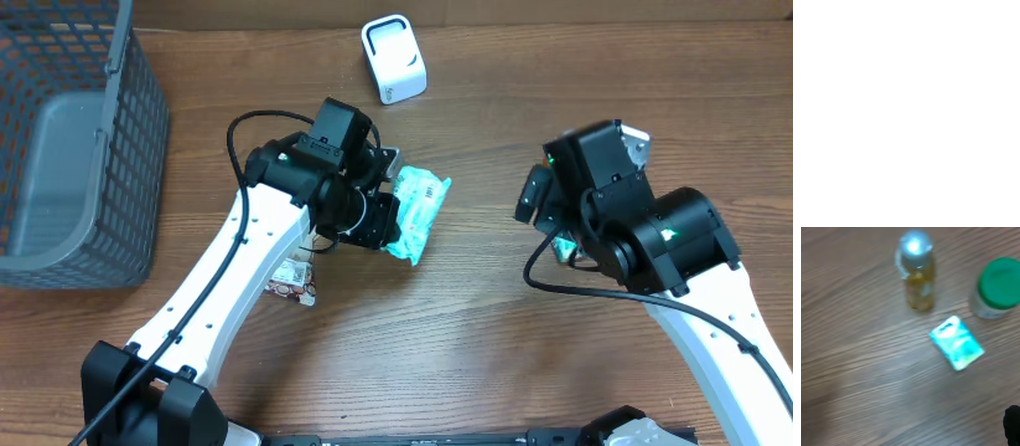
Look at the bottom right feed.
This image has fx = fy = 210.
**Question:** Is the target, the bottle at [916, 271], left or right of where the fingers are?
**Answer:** Right

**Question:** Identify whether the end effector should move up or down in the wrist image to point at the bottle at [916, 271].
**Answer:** Up

